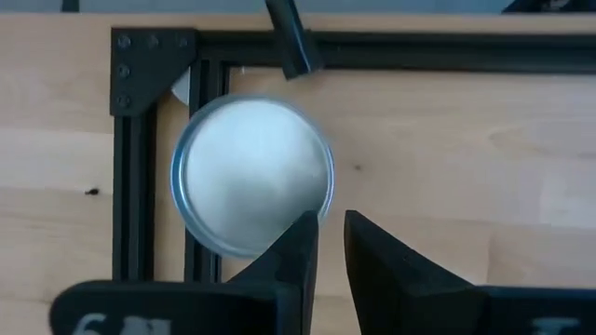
What translation, sideways and vertical only, points the jaws at the can? Report lengths in cm. Answer: 3.1 centimetres to the left, 1.0 centimetres up.
Where do I need to move, side to side and up and down, to be pointing at the black frame rail? Report lengths in cm. Answer: 10.7 centimetres to the left, 6.1 centimetres up.
Would the gripper still be short of the can after advancing 1 centimetre in the direction it points? Write 1 for yes and 0 for no. Answer: 1
